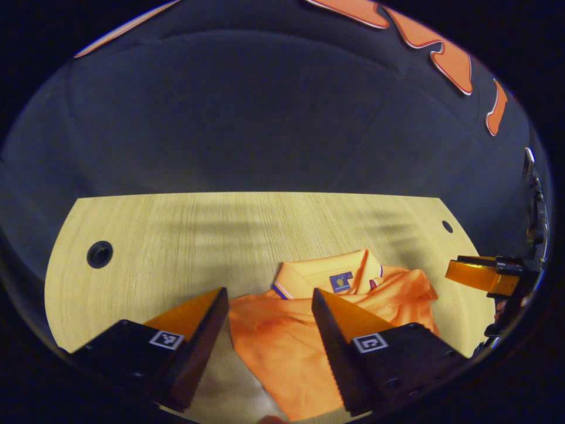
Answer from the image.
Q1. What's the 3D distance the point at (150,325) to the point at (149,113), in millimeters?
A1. 245mm.

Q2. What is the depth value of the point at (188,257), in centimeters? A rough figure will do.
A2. 26cm.

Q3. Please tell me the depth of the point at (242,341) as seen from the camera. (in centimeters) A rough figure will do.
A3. 17cm.

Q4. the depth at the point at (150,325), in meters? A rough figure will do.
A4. 0.07m.

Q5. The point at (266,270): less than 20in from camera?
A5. Yes.

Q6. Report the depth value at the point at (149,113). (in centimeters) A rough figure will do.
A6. 16cm.

